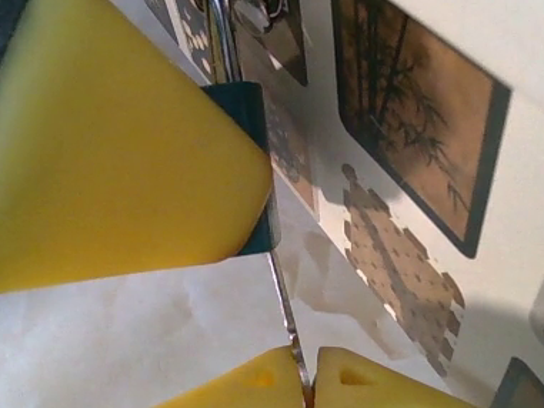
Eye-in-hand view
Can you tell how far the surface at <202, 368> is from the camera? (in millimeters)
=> 168 mm
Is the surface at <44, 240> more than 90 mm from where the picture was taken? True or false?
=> false
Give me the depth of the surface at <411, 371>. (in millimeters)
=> 144 mm
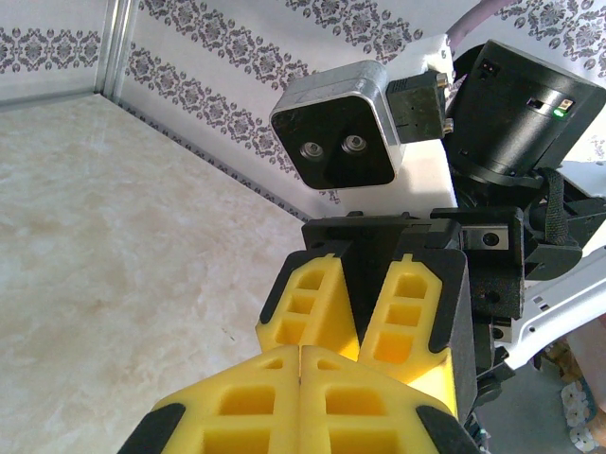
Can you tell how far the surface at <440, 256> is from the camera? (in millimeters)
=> 128 mm
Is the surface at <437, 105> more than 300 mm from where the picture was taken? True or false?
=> false
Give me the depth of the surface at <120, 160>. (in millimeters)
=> 610 mm
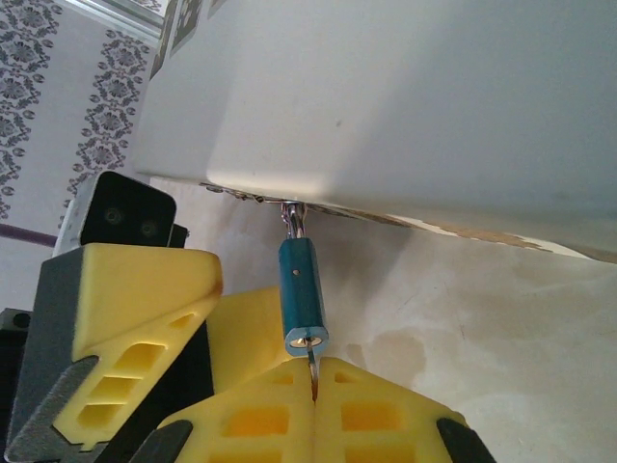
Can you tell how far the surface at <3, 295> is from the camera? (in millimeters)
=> 537 mm
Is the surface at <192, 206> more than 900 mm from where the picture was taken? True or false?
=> false
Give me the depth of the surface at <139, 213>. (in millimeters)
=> 186 mm
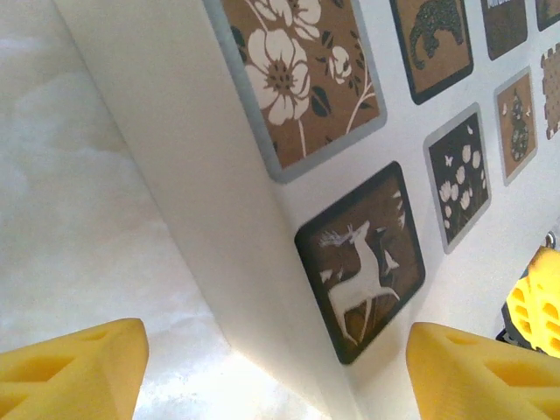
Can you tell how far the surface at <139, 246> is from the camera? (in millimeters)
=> 135 mm
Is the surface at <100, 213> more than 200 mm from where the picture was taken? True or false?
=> false
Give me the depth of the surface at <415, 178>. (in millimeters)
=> 96 mm
